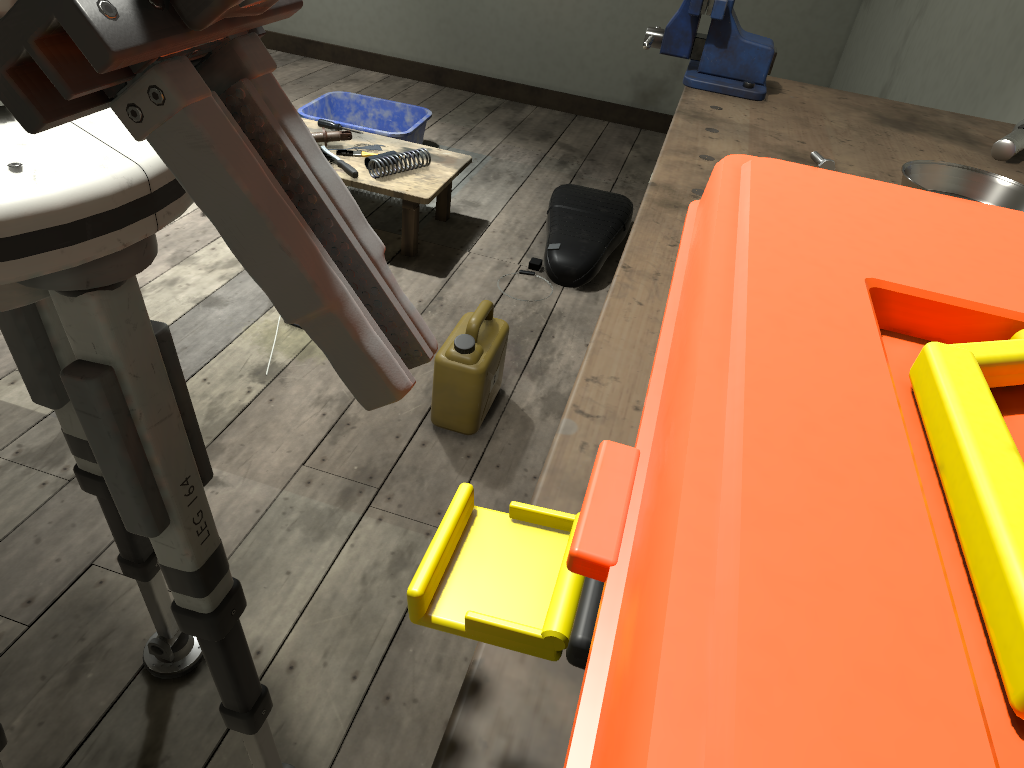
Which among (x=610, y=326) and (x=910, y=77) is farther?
(x=910, y=77)

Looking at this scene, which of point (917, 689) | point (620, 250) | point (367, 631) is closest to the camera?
point (917, 689)

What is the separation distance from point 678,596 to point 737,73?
1158 millimetres

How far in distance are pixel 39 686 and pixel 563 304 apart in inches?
64.77

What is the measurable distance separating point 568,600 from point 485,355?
4.695ft

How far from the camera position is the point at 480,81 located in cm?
398.5

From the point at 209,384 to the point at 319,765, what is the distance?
39.19 inches

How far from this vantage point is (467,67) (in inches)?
156.67

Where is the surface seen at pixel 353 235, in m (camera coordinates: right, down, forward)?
(-0.049, -0.046, 0.217)

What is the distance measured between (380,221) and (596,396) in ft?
7.49

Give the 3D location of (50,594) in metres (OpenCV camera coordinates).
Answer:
(-0.818, 0.373, 1.233)

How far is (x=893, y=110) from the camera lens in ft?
3.75

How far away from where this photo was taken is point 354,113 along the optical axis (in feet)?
10.55

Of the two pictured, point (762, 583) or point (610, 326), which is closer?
point (762, 583)

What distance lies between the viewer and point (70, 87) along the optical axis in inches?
6.20

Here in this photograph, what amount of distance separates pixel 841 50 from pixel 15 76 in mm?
4025

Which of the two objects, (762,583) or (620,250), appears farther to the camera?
(620,250)

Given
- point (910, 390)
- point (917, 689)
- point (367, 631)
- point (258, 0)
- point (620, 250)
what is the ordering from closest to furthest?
point (917, 689), point (258, 0), point (910, 390), point (367, 631), point (620, 250)

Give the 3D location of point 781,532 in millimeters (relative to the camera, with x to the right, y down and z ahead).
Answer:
(51, 28, 132)

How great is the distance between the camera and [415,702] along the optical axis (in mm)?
1161

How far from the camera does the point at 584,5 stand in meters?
3.63

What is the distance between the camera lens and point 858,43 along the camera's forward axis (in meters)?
3.12

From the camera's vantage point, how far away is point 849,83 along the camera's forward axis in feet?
10.08
